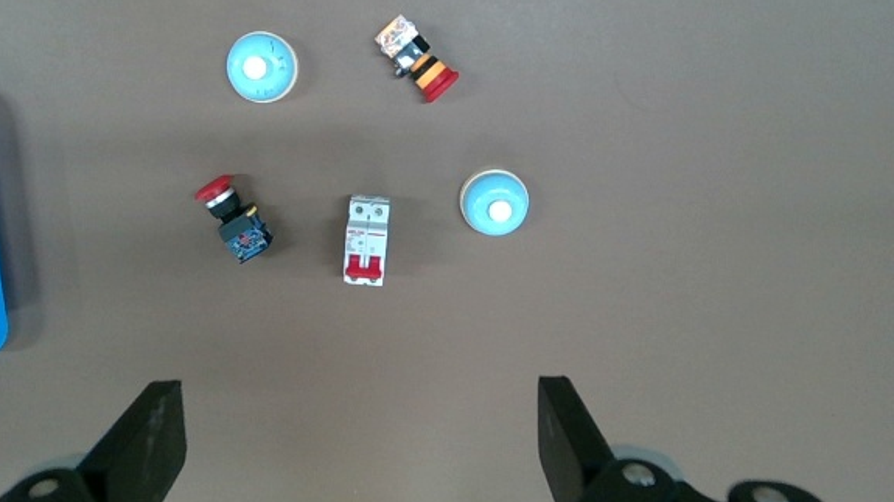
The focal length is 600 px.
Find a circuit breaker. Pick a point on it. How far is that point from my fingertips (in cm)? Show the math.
Where the fingertips would meet: at (360, 389), depth: about 16.4 cm
Circuit breaker: at (367, 240), depth: about 52.0 cm
Forward = object depth - fingertip depth = 52.0 - 16.4 = 35.6 cm
Right of the fingertips: about -1.7 cm
Down from the fingertips: about 0.1 cm
Total distance = sqrt(forward^2 + right^2 + down^2) = sqrt(35.6^2 + (-1.7)^2 + 0.1^2) = 35.6 cm
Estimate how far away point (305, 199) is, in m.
0.578
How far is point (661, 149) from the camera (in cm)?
57.1
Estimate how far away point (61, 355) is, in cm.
60.5
